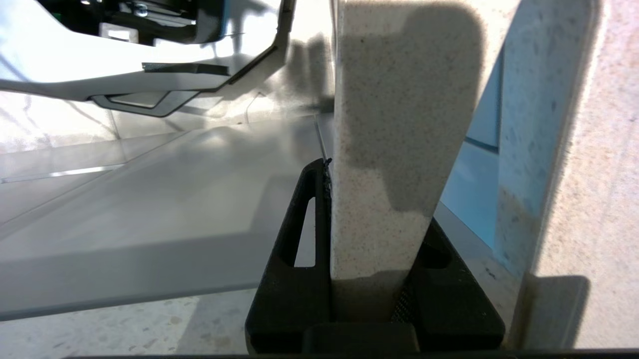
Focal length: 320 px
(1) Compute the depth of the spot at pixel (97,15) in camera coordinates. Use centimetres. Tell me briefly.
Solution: 60.9 cm from the camera.
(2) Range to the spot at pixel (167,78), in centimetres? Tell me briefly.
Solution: I'd say 59.6 cm.
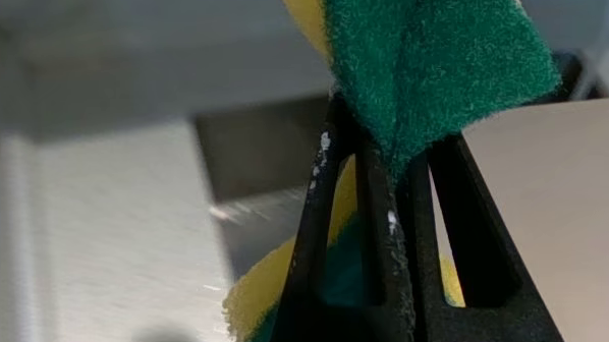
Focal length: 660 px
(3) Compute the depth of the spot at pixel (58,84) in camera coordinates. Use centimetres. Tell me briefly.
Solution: 67.4 cm from the camera.
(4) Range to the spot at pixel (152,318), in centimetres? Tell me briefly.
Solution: I'd say 54.6 cm.
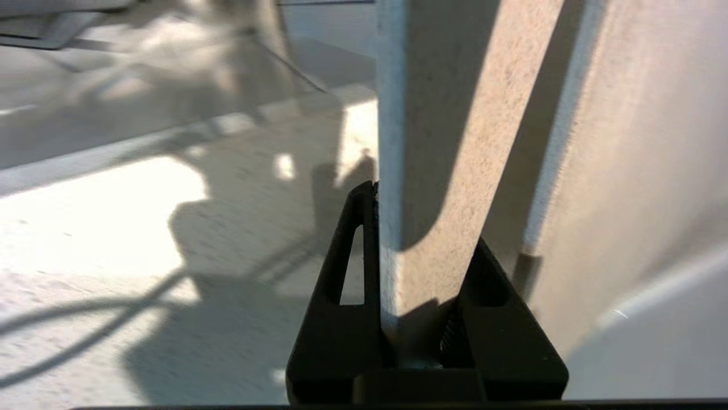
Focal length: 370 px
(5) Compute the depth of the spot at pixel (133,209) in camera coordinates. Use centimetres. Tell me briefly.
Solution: 14.6 cm from the camera.
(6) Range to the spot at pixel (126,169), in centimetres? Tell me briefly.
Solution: I'd say 13.8 cm.
